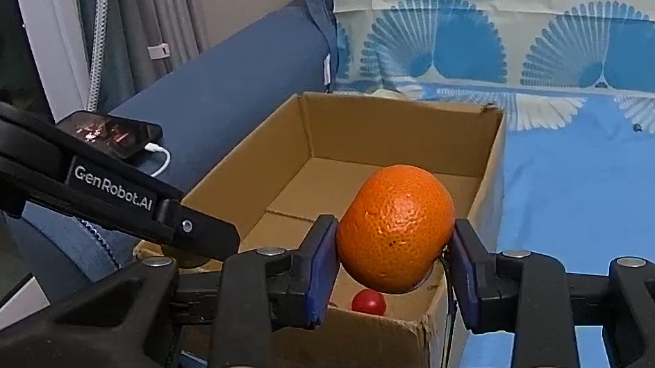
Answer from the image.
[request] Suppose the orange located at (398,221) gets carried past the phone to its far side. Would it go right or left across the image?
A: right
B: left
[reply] B
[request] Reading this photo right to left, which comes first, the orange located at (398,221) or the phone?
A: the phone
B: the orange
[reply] B
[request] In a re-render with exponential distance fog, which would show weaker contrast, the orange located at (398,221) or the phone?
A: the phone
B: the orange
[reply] A
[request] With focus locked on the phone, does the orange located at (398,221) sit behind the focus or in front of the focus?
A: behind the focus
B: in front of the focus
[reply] B
